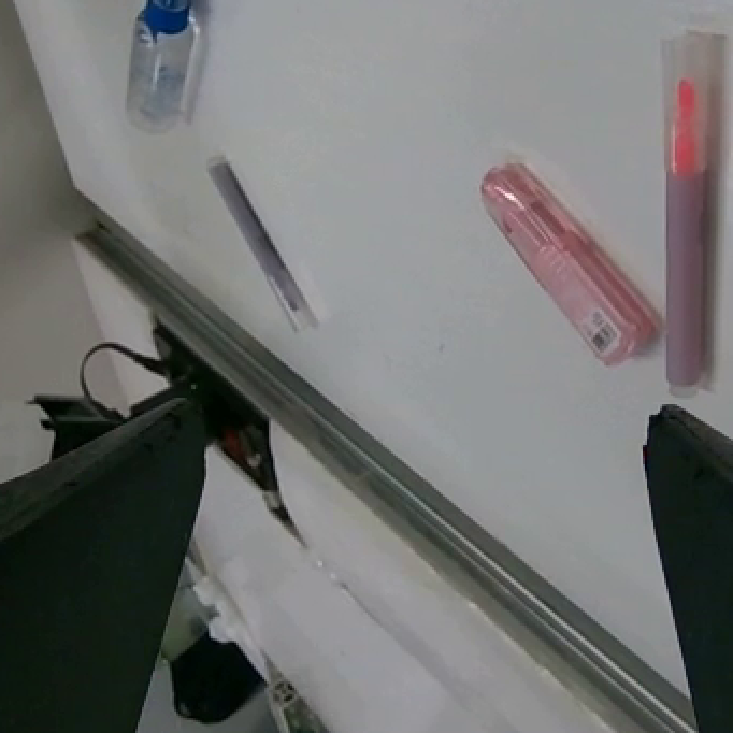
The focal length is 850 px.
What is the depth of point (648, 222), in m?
0.274
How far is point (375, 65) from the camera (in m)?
0.353
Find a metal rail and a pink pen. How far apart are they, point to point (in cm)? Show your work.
Metal rail: at (648, 710), depth ≈ 40.9 cm
Pink pen: at (592, 291), depth ≈ 29.3 cm
Offset in the image plane ≈ 20.7 cm
Depth offset = 40.9 - 29.3 = 11.6 cm
Distance = sqrt(offset in the image plane^2 + depth offset^2) = sqrt(20.7^2 + 11.6^2) = 23.7 cm
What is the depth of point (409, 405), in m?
0.461
